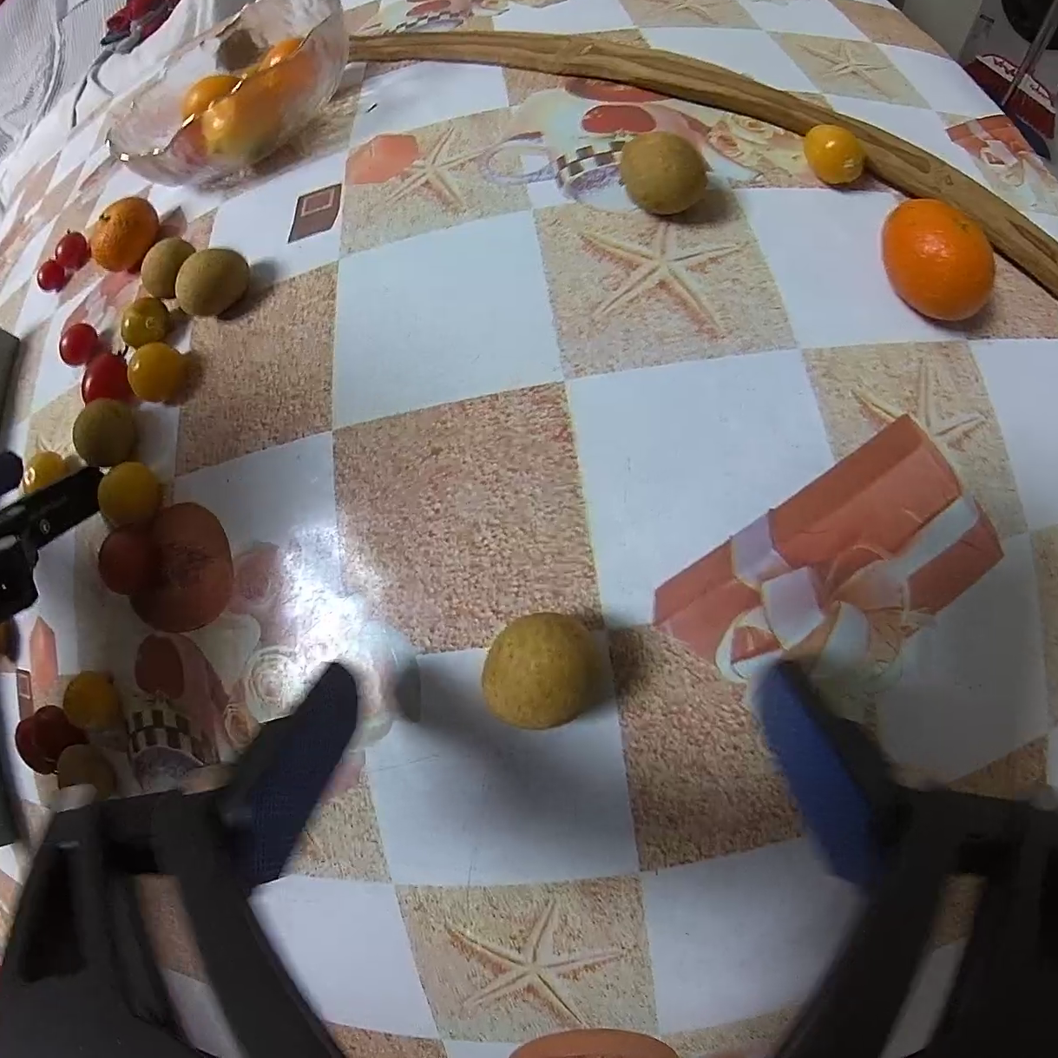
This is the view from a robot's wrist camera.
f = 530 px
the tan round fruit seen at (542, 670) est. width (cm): 2.4
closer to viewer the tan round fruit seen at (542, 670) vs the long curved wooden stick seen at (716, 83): tan round fruit
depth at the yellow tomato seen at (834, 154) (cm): 12.7
